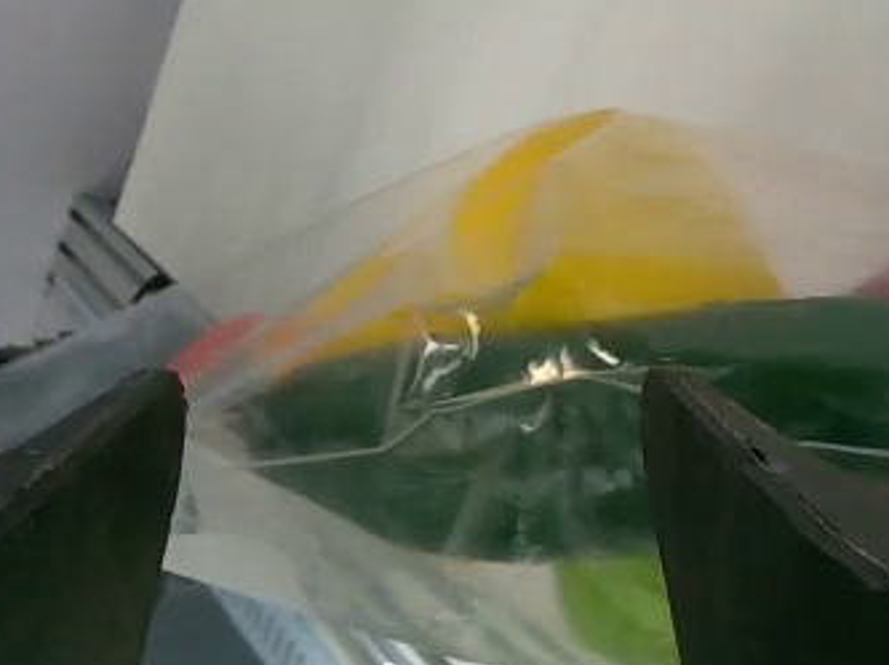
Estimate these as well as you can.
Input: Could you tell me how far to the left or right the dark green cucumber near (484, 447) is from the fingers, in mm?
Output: Something like 13 mm to the right.
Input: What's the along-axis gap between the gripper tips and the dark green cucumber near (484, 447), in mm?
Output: About 12 mm, forward only.
